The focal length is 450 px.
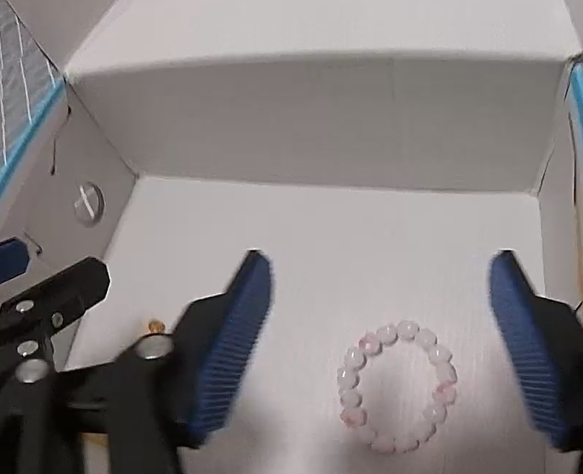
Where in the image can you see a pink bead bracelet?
[399,385]

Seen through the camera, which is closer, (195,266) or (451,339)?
(451,339)

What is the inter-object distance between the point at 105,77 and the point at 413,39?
0.201 m

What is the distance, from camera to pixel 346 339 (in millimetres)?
260

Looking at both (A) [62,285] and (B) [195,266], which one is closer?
(A) [62,285]

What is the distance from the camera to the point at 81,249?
0.319 meters

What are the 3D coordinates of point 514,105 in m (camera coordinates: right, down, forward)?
(0.117, -0.067, 0.206)

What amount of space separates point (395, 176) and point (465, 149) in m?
0.054

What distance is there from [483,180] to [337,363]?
0.149 m

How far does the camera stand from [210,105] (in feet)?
0.881

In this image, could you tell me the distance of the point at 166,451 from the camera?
0.200ft

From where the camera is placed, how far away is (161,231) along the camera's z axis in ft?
1.107

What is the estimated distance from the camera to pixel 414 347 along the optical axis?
0.246 metres

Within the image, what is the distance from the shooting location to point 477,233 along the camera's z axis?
0.879 feet

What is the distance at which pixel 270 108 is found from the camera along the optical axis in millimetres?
257

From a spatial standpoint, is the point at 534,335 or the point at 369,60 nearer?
the point at 534,335

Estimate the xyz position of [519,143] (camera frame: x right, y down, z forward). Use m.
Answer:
(0.131, -0.052, 0.229)

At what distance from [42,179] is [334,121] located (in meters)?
0.206
